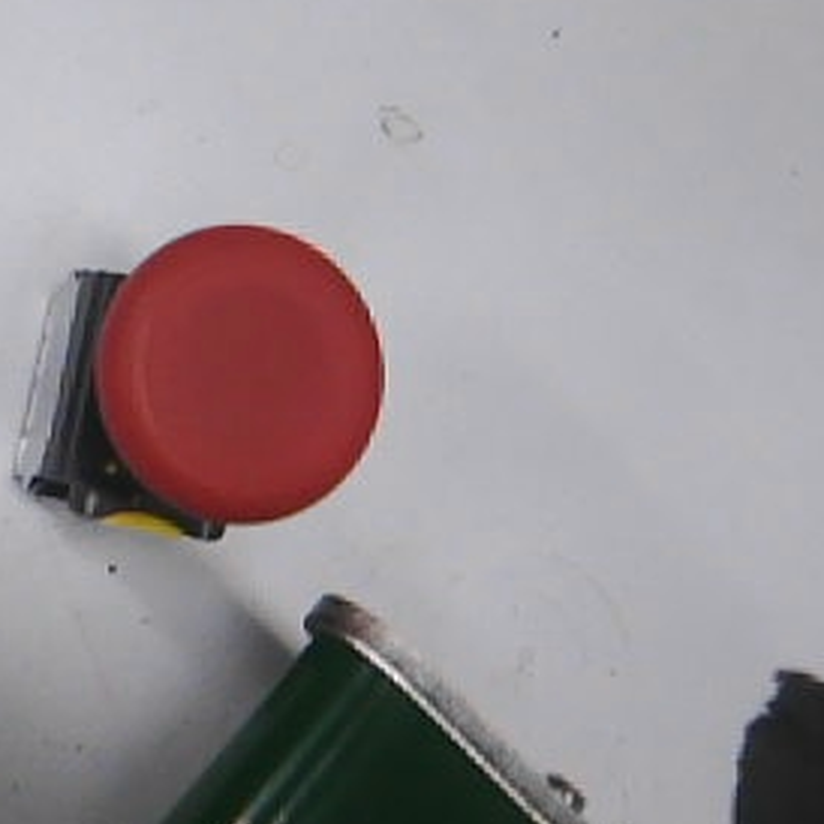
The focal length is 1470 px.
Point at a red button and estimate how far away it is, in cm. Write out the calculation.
Pixel: (239, 359)
Edge pixels: (237, 227), (237, 521)
Span in pixels = 521 - 227 = 294 px
True span ≈ 3.8 cm
Depth = focal length * true span / span in pixels = 1470 * 3.8 / 294 = 19.0 cm
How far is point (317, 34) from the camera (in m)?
0.27
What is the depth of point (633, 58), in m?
0.30
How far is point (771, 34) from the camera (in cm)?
31.2
